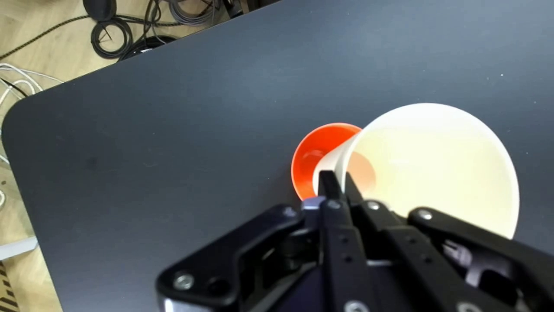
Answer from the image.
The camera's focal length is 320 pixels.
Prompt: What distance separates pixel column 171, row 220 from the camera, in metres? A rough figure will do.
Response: 0.45 m

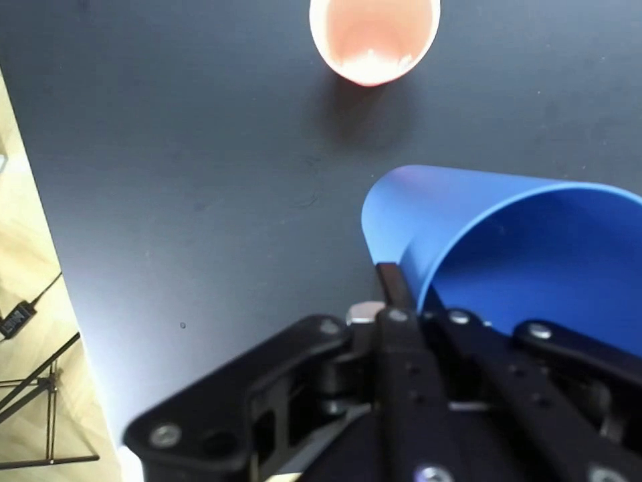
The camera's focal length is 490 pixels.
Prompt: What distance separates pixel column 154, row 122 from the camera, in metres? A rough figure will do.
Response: 0.53 m

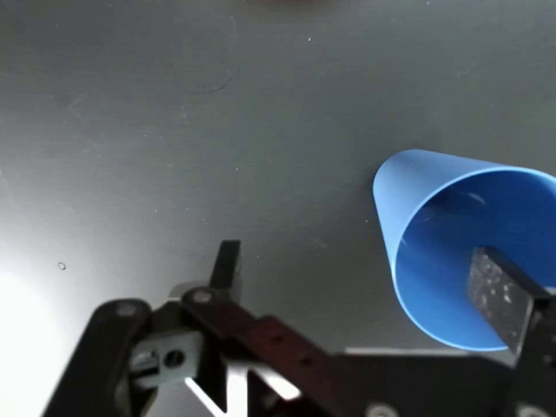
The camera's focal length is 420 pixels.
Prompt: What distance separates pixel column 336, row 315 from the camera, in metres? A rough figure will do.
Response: 0.37 m

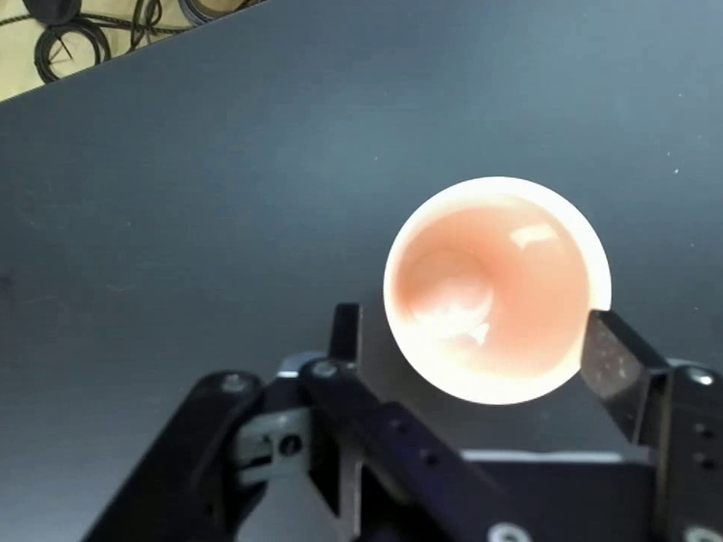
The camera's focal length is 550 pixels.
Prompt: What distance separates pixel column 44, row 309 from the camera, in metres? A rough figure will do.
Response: 0.39 m

